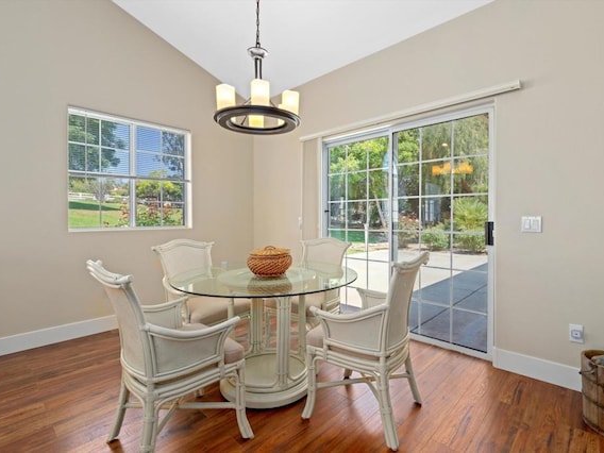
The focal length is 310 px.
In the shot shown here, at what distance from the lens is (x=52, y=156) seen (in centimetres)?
309

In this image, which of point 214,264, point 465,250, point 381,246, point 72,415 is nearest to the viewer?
point 72,415

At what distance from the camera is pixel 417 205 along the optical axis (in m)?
3.03

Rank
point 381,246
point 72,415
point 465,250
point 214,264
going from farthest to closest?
point 214,264
point 381,246
point 465,250
point 72,415

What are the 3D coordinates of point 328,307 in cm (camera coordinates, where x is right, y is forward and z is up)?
(23, 266, -69)

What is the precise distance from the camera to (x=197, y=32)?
358cm

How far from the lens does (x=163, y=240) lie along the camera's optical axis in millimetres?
3855

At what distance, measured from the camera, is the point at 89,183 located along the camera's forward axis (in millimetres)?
3395

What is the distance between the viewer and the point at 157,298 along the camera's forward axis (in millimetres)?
3818

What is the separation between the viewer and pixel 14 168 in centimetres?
289

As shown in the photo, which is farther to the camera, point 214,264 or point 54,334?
point 214,264

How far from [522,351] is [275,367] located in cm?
189

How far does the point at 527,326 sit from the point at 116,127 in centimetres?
437

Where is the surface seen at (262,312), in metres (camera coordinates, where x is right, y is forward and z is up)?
(-0.32, 2.56, -0.70)

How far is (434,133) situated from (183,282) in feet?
8.24

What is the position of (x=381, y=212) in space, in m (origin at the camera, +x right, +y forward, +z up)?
(0.87, 3.38, 0.15)

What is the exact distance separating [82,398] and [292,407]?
56.4 inches

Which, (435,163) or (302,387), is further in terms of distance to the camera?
(435,163)

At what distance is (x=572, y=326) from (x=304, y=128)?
3.29 metres

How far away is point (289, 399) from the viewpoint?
79.6 inches

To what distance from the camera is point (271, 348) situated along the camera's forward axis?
270 cm

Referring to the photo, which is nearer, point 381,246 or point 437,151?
point 437,151

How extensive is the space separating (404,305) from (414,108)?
6.42ft
